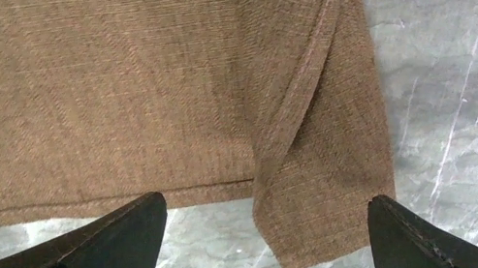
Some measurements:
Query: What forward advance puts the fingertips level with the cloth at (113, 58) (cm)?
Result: Around 5 centimeters
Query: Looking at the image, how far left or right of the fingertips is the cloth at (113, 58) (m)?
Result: Left: 0.06 meters
